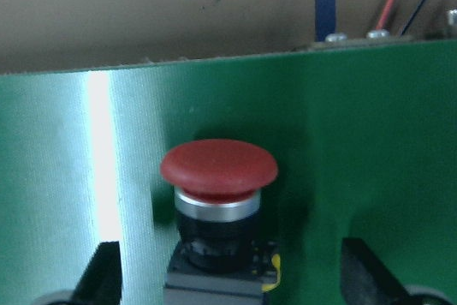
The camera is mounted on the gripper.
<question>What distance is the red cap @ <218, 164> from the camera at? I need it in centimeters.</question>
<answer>Looks like 13.5 cm.</answer>
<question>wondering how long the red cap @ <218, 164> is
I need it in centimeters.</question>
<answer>Somewhere around 4.1 cm.</answer>
